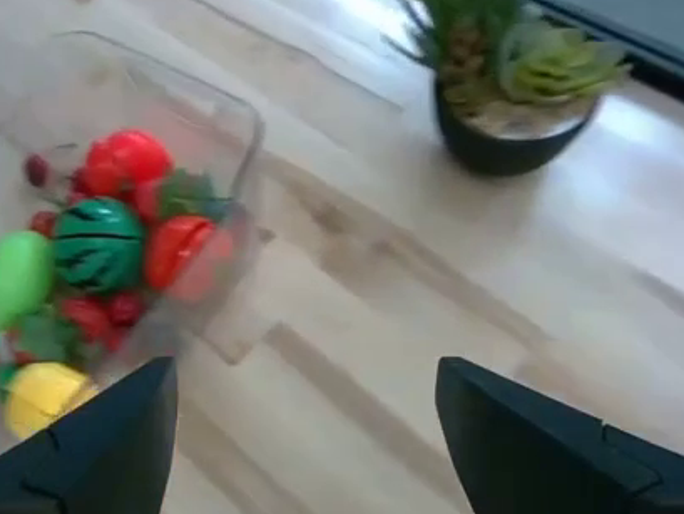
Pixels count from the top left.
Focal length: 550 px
<question>If I widen the canvas only on the side where the produce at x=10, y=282 lies relative to the gripper, do I extend the right or left edge?</question>
<answer>left</answer>
<question>If this photo were mirrored horizontally, on which side of the produce would the gripper appear, left or right?</question>
<answer>left</answer>
